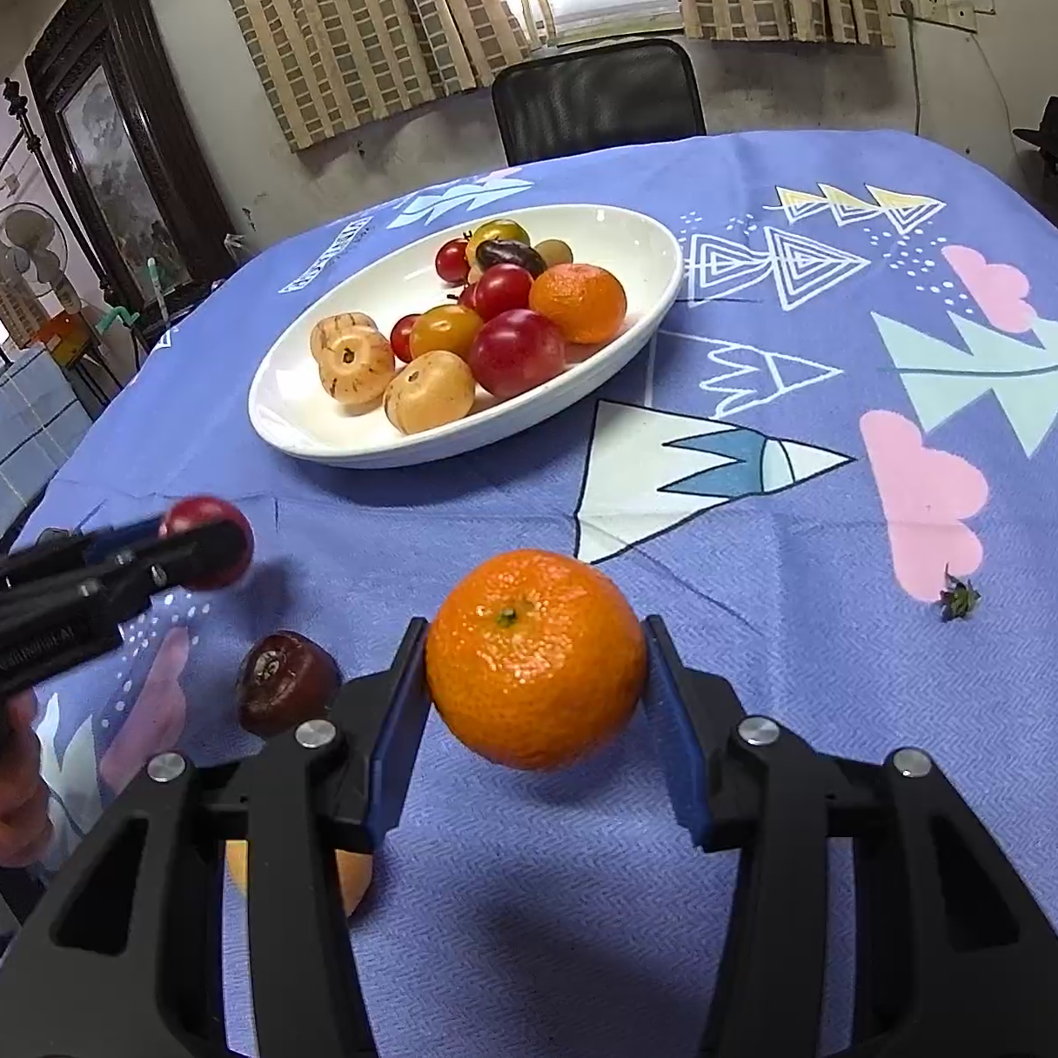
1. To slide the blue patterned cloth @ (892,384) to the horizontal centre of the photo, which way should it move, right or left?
Left
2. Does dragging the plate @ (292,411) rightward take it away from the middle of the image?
No
